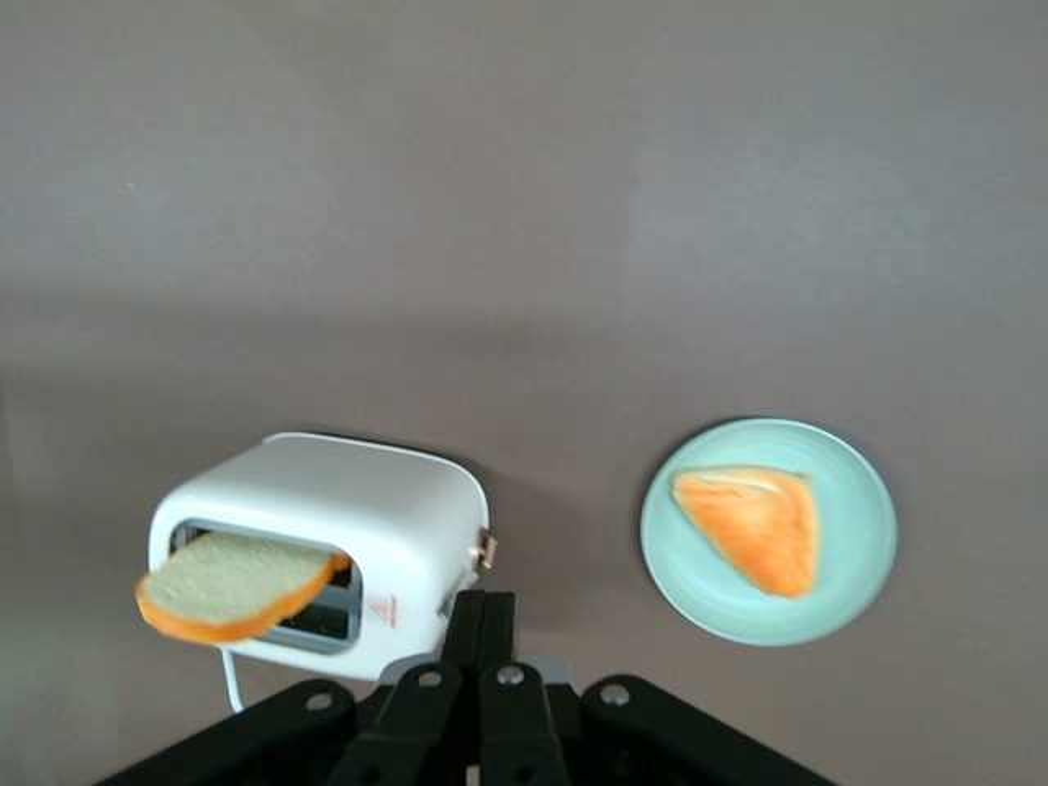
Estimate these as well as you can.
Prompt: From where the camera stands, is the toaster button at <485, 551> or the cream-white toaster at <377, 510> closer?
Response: the cream-white toaster

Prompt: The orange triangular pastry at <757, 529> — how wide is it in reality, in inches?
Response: 3.7 in

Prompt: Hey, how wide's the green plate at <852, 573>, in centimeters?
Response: 20.6 cm

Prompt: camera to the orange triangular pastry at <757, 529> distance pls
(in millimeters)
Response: 498 mm

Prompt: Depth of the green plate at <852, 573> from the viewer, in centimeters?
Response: 52.3 cm

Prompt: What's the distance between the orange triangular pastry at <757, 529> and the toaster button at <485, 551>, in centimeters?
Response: 22.5 cm

